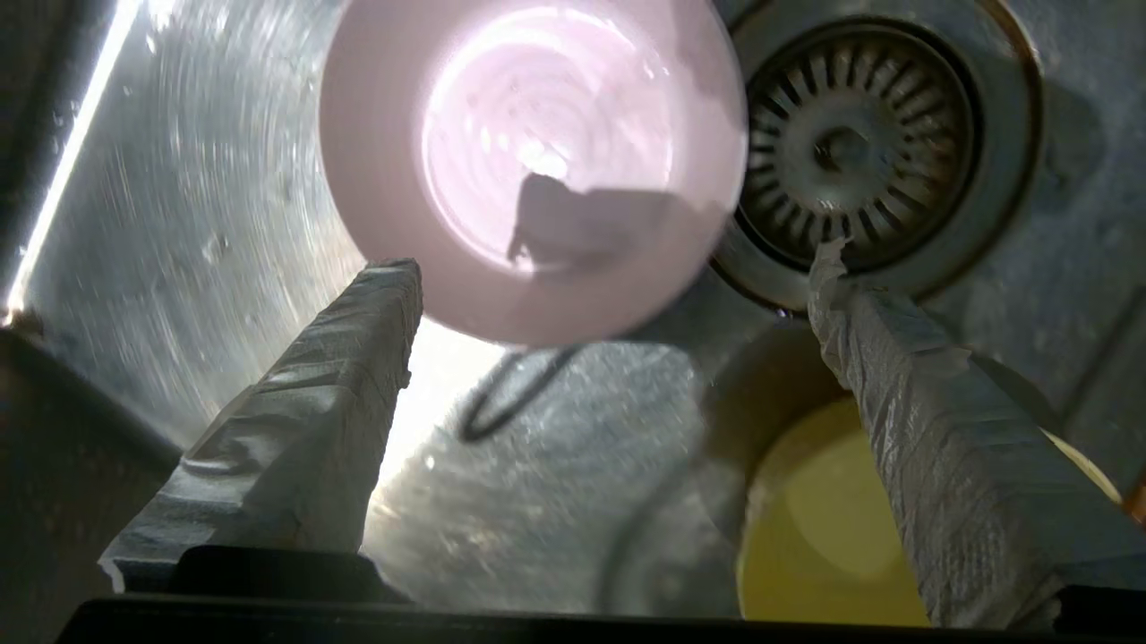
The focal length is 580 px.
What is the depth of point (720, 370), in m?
0.23
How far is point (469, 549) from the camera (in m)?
0.25
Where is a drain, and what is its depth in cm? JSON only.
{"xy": [861, 159], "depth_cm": 19.6}
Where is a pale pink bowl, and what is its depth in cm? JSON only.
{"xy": [534, 123], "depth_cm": 19.5}
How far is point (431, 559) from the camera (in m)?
0.26
